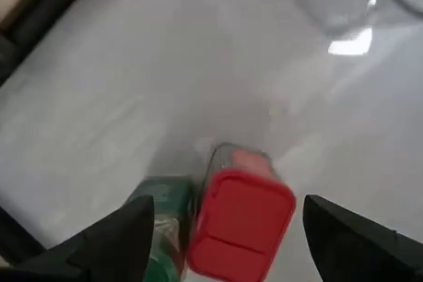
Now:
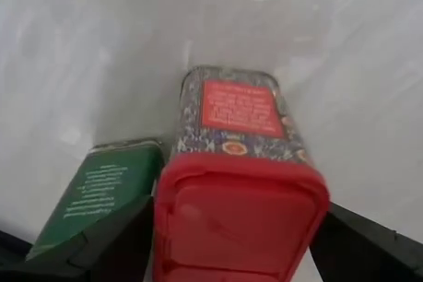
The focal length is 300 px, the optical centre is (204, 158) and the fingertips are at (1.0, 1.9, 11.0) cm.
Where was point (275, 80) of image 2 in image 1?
[272, 159]
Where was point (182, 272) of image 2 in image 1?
[208, 240]
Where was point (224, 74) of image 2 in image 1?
[242, 148]
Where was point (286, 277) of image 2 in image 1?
[270, 258]
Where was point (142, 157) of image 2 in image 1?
[183, 185]
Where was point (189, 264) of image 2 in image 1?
[214, 236]
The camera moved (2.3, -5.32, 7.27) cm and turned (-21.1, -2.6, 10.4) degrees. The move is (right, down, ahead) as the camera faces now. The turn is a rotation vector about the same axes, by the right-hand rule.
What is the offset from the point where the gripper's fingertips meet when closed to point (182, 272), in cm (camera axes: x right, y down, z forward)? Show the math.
Same point in image 1: (208, 240)
Lens distortion: small
Without the rotation = (208, 240) rotated by (21.1, 2.6, -10.4) degrees = (226, 125)
Parallax in y = 125 - 272 = -147 px
Pixels from centre = 125 - 158 = -33 px
Depth = (focal length · move down - pixels from centre · move ahead) / parallax = (300 · (-5.32) - (-33) · 7.27) / (-147) = (-1596 - (-239.91)) / (-147) = -1356.09 / (-147) = 9.2 cm
Right of the camera = (x - centre x) · depth / focal length = (182 - 204) · 9.2 / 300 = -0.7 cm
Down from the camera = (y - centre y) · depth / focal length = (272 - 158) · 9.2 / 300 = 3.5 cm
Offset = (right, down, depth) - fingertips = (-0.7, 3.5, 9.2) - (1.0, 1.9, 11.0) = (-1.7, 1.6, -1.8) cm
Would the fingertips close on that exact spot? yes
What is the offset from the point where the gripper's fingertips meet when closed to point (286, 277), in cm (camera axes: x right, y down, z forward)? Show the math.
Same point in image 1: (270, 258)
Lens distortion: small
Without the rotation = (270, 258) rotated by (21.1, 2.6, -10.4) degrees = (288, 131)
Parallax in y = 131 - 277 = -146 px
Pixels from centre = 131 - 158 = -27 px
Depth = (focal length · move down - pixels from centre · move ahead) / parallax = (300 · (-5.32) - (-27) · 7.27) / (-146) = (-1596 - (-196.29)) / (-146) = -1399.71 / (-146) = 9.6 cm
Right of the camera = (x - centre x) · depth / focal length = (286 - 204) · 9.6 / 300 = 2.6 cm
Down from the camera = (y - centre y) · depth / focal length = (277 - 158) · 9.6 / 300 = 3.8 cm
Offset = (right, down, depth) - fingertips = (2.6, 3.8, 9.6) - (1.0, 1.9, 11.0) = (1.6, 1.9, -1.4) cm
Would the fingertips close on that exact spot? maybe
